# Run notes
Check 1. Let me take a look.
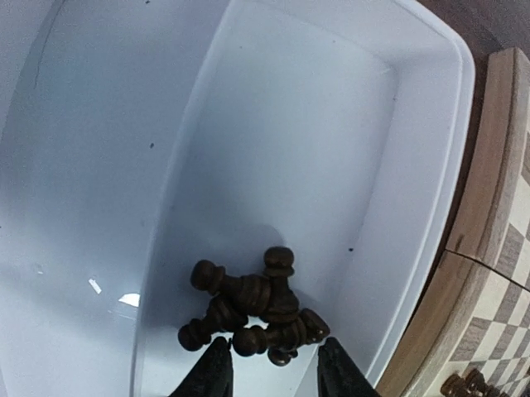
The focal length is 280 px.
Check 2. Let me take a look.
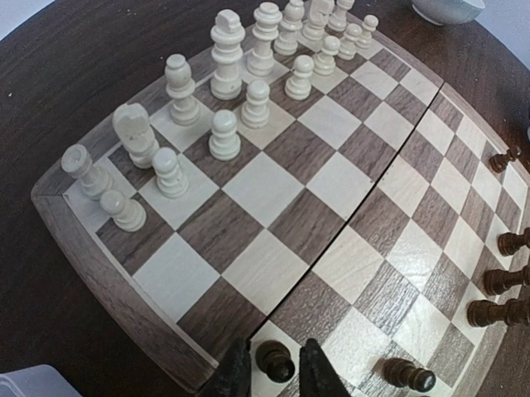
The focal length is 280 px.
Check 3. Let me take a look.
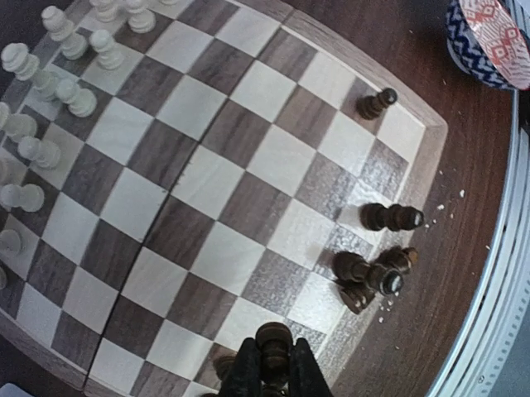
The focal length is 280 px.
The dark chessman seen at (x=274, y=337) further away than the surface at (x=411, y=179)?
No.
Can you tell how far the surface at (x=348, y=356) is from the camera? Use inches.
6.2 in.
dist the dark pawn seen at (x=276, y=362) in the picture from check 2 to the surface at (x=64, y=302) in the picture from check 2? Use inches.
5.0 in.
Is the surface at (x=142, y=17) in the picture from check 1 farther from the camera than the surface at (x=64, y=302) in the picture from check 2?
No.
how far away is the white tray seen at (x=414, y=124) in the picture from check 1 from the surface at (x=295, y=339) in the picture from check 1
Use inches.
3.8 in.
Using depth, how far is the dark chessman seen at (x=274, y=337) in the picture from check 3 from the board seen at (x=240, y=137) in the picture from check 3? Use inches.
4.0 in.
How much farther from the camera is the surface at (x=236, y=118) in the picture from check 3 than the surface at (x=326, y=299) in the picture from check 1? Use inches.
1.2 in.
